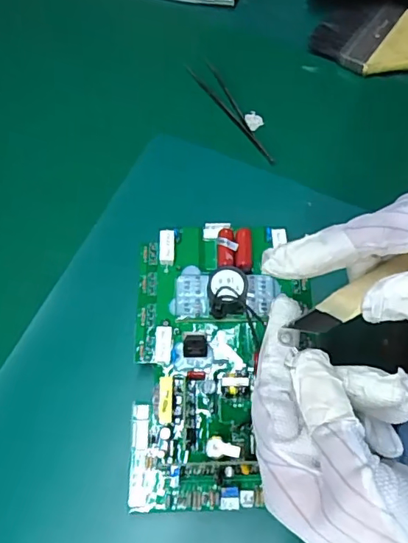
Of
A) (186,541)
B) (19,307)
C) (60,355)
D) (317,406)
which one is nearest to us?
(317,406)

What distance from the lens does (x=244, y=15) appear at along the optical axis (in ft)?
1.632

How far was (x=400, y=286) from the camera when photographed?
0.774 ft

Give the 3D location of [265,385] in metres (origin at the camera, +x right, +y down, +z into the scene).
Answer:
(0.029, 0.054, 0.240)

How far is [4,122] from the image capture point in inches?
25.84

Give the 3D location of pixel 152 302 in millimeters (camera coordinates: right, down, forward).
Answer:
(-34, 21, 337)

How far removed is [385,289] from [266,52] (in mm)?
334

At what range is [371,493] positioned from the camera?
19.6 cm

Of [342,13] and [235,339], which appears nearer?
[235,339]

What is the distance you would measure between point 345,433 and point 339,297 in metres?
0.068

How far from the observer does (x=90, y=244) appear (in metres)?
0.391

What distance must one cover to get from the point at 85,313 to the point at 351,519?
23.9 centimetres

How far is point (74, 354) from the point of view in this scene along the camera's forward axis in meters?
0.369

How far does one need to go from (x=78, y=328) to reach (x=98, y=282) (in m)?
0.037

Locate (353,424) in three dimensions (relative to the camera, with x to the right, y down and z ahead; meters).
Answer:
(0.064, 0.065, 0.214)

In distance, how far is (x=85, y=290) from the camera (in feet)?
1.248

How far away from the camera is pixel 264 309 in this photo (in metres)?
0.329

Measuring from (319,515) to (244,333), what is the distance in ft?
0.438

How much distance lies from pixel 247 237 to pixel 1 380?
198 mm

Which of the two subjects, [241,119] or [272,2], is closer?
[241,119]

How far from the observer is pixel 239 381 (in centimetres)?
29.8

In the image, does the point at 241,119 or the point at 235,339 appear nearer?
the point at 235,339

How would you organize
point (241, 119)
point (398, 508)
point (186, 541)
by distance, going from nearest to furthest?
point (398, 508)
point (186, 541)
point (241, 119)
